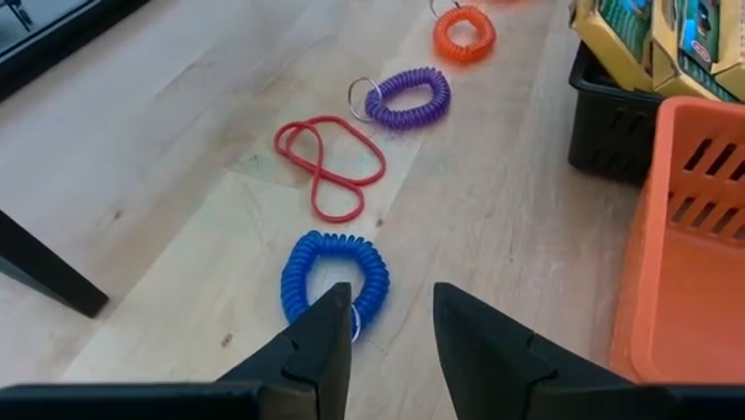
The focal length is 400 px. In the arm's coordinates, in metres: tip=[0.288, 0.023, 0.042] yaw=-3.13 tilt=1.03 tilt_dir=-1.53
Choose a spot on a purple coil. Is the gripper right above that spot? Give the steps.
Purple coil: at (406, 95)
Where the gripper would land: (387, 364)
Offset right in the image ≈ 0.020 m
Offset up in the image ≈ 0.163 m
Image right, in the arm's axes = (cos(yaw), sin(yaw)) = (cos(-3.13), sin(-3.13)) = (-1.000, -0.012)
Image up, in the arm's axes = (-sin(yaw), cos(yaw)) = (0.012, -1.000)
Move = offset right * image right + offset up * image up = 0.020 * (-1.000, -0.012) + 0.163 * (0.012, -1.000) = (-0.018, -0.163) m
Goal = tip + move = (0.288, 0.023) + (-0.018, -0.163) = (0.270, -0.140) m
Distance to move = sqrt((-0.018)^2 + (-0.163)^2) = 0.164 m
Lined up (within 0.02 m)? 0.164 >= 0.02, so no
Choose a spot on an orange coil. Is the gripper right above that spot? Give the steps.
Orange coil: at (466, 35)
Where the gripper would land: (387, 364)
Offset right in the image ≈ 0.067 m
Offset up in the image ≈ 0.225 m
Image right, in the arm's axes = (cos(yaw), sin(yaw)) = (cos(-3.13), sin(-3.13)) = (-1.000, -0.012)
Image up, in the arm's axes = (-sin(yaw), cos(yaw)) = (0.012, -1.000)
Move = offset right * image right + offset up * image up = 0.067 * (-1.000, -0.012) + 0.225 * (0.012, -1.000) = (-0.064, -0.226) m
Goal = tip + move = (0.288, 0.023) + (-0.064, -0.226) = (0.224, -0.203) m
Distance to move = sqrt((-0.064)^2 + (-0.226)^2) = 0.235 m
Lined up (within 0.02 m)? 0.235 >= 0.02, so no
